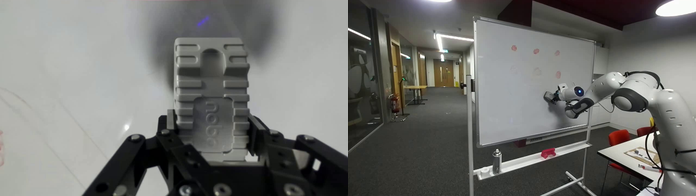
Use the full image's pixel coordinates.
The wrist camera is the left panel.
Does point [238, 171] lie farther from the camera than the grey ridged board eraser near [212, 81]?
No

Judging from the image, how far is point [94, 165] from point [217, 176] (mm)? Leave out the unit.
212

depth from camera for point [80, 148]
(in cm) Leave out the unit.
23.7

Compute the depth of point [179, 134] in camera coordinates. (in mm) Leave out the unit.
140

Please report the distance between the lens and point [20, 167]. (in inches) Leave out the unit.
9.3

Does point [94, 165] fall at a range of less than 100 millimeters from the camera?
No

